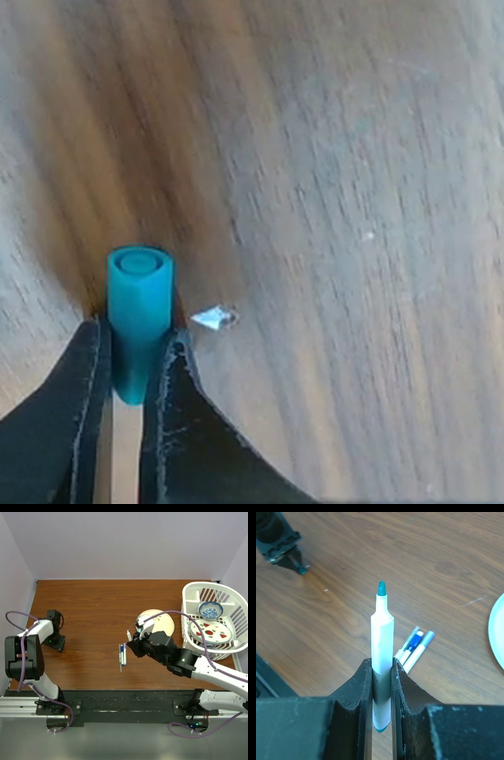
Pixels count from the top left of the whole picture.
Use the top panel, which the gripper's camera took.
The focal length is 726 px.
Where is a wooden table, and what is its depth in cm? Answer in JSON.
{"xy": [460, 110], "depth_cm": 12.5}
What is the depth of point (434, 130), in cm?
12.7
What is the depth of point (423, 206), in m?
0.135
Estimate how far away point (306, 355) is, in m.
0.153
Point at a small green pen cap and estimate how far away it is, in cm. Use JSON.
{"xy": [140, 301], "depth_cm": 13.3}
